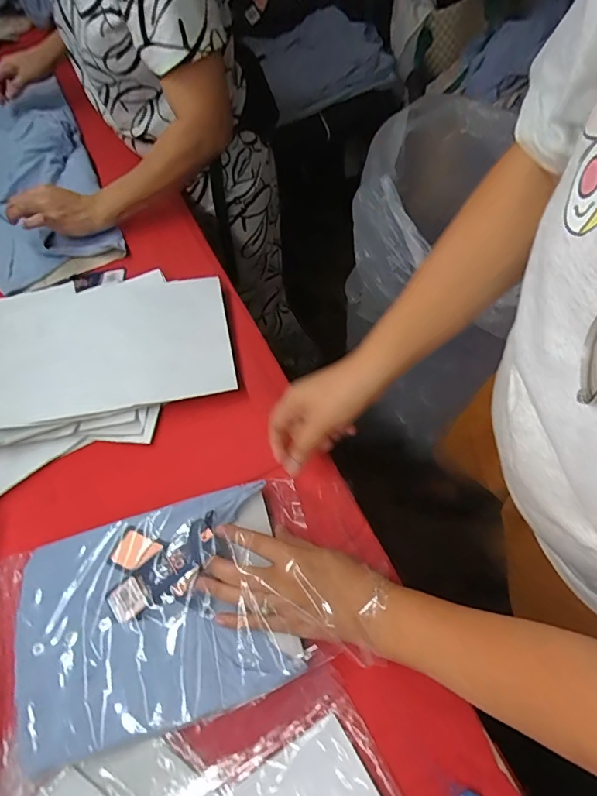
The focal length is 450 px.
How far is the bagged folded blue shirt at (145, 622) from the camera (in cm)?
44.9
